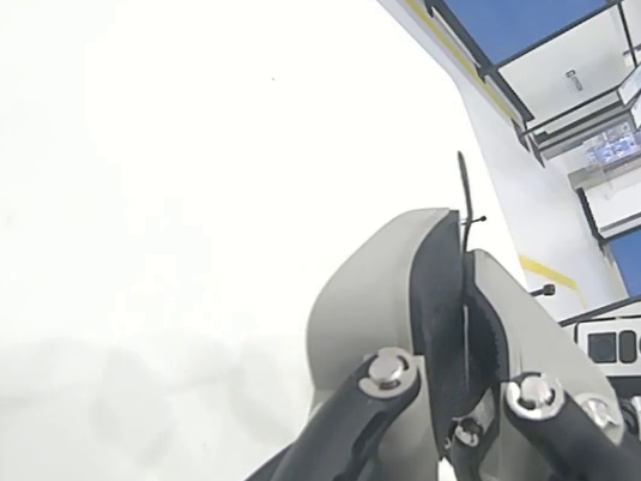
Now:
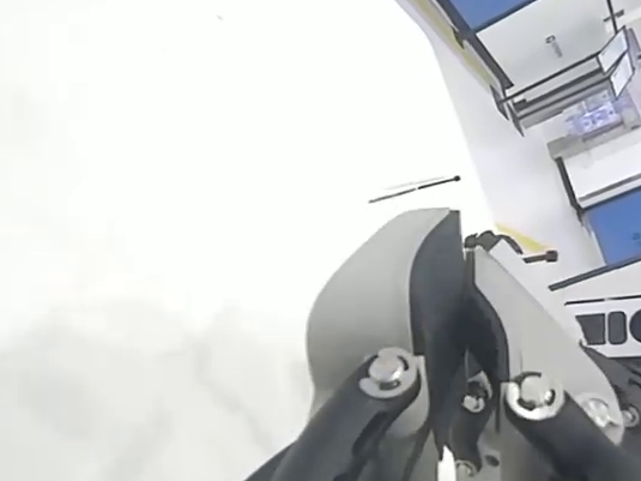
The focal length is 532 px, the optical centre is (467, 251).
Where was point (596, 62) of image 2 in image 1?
[616, 95]
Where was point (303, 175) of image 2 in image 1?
[343, 218]
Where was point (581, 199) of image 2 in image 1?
[603, 230]
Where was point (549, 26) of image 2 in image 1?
[569, 61]
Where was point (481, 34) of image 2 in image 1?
[502, 69]
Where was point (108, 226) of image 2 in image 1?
[182, 270]
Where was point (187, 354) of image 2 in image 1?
[246, 384]
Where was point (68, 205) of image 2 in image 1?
[152, 253]
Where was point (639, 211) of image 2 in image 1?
out of view
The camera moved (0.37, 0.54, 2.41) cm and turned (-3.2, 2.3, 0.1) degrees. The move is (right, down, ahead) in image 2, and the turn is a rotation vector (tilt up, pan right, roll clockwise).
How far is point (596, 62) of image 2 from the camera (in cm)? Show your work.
In image 1: (616, 95)
Lens distortion: small
Without the rotation = (616, 95) rotated by (3.2, -2.3, -0.1) degrees = (595, 64)
Disparity in y = 64 - 62 = 2 px, too small to triangulate
Depth by eye: about 378.4 cm
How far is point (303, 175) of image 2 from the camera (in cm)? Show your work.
In image 1: (343, 218)
Lens distortion: small
Without the rotation = (343, 218) rotated by (3.2, -2.3, -0.1) degrees = (319, 188)
Disparity in x = 319 - 303 = 16 px
Pixels from centre = 319 - 467 = -148 px
Depth = (focal length * move right - pixels from centre * move ahead) / disparity = (532 * 0.37 - (-148) * 2.41) / 16 = (196.84 - (-356.68)) / 16 = 553.52 / 16 = 34.6 cm
